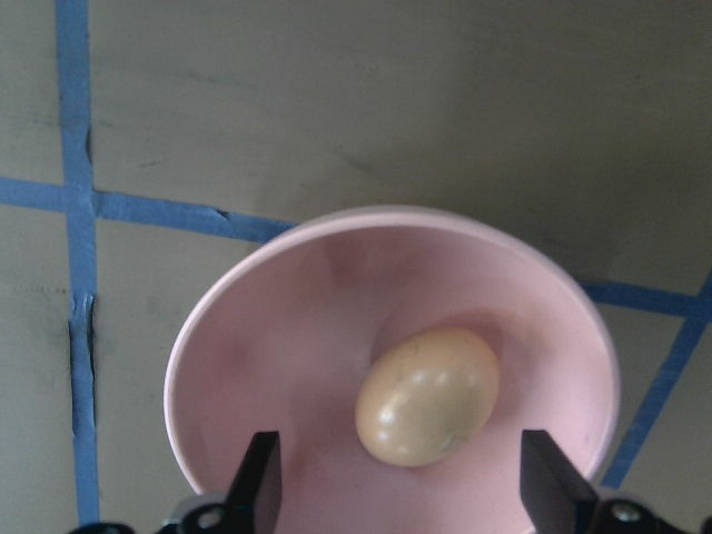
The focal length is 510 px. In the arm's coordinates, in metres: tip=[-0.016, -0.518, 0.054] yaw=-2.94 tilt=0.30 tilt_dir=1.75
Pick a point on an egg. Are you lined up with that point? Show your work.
Egg: pixel (428, 392)
Spot straight below the gripper: (395, 419)
Offset right in the image ≈ 0.011 m
Offset up in the image ≈ 0.011 m
Image right, in the arm's axes = (cos(yaw), sin(yaw)) = (cos(-2.94), sin(-2.94)) = (-0.980, -0.200)
Image up, in the arm's axes = (-sin(yaw), cos(yaw)) = (0.200, -0.980)
Move = offset right · image right + offset up · image up = 0.011 · (-0.980, -0.200) + 0.011 · (0.200, -0.980) = (-0.009, -0.013) m
Target = tip + move = (-0.016, -0.518) + (-0.009, -0.013) = (-0.025, -0.531) m
Length of the move = √((-0.009)² + (-0.013)²) = 0.016 m
Lined up (within 0.02 m)? 0.016 < 0.02, so yes
